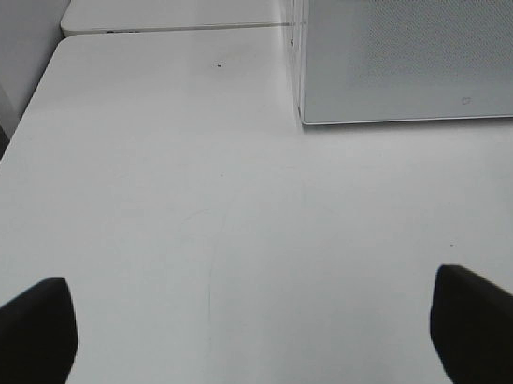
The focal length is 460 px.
- from the fingertips, is the microwave @ (371, 60) under 24 centimetres away
a: No
b: Yes
- a: No
